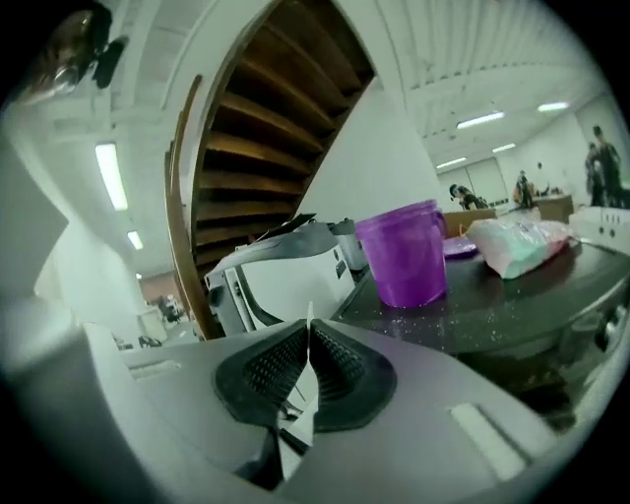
Question: From the camera's point of view, which is nearer: the spot at pixel <368, 153> or the spot at pixel <237, 173>?
Answer: spot at pixel <237, 173>

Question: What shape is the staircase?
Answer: The staircase curves as it rises.

Question: The spot at pixel <218, 334> and the spot at pixel <395, 302>: which of them is farther from the lens?
Answer: spot at pixel <218, 334>

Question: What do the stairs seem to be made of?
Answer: Brown wood

Question: Need to know the nearer one: the spot at pixel <354, 185> or the bucket seen at <403, 251>.
Answer: bucket seen at <403, 251>

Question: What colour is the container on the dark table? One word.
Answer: Purple

